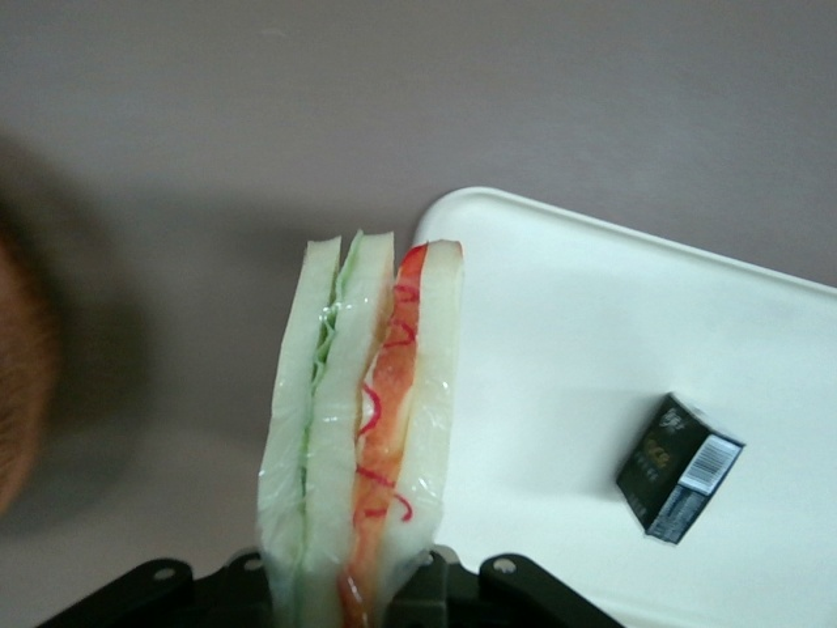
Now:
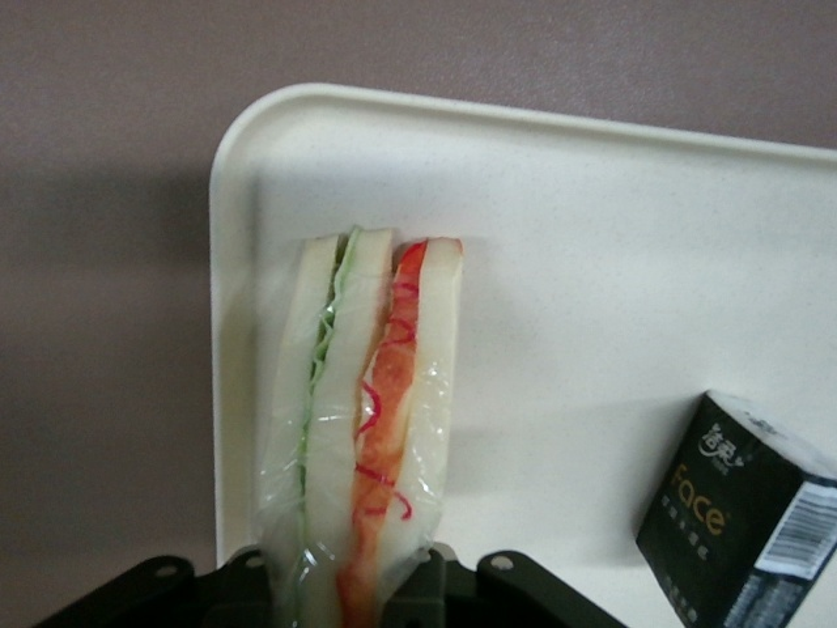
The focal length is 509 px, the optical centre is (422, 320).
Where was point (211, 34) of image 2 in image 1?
[433, 152]
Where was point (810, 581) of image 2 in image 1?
[709, 494]
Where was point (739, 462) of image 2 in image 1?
[681, 426]
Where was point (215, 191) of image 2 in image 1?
[418, 232]
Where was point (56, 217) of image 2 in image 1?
[325, 231]
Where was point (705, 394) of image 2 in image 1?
[669, 394]
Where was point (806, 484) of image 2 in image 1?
[711, 436]
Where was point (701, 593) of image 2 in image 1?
[649, 498]
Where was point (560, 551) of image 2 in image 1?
[568, 480]
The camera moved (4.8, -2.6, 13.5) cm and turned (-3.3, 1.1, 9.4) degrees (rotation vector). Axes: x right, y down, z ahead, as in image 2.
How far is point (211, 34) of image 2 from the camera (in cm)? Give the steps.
In image 1: (433, 152)
Lens distortion: small
Without the rotation = (433, 152) rotated by (3.3, -1.1, -9.4) degrees = (393, 120)
Shift in x = 393 - 211 = 182 px
Pixels from centre = 393 - 422 = -29 px
Depth = (focal length · move right - pixels from centre · move ahead) / shift = (509 · 4.8 - (-29) · 13.5) / 182 = (2443.2 - (-391.5)) / 182 = 2834.7 / 182 = 15.6 cm
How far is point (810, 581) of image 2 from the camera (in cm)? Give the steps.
In image 1: (709, 494)
Lens distortion: small
Without the rotation = (709, 494) rotated by (3.3, -1.1, -9.4) degrees = (714, 414)
Shift in y = 414 - 581 = -167 px
Pixels from centre = 414 - 320 = 94 px
Depth = (focal length · move down - pixels from centre · move ahead) / shift = (509 · (-2.6) - 94 · 13.5) / (-167) = (-1323.4 - 1269) / (-167) = -2592.4 / (-167) = 15.5 cm
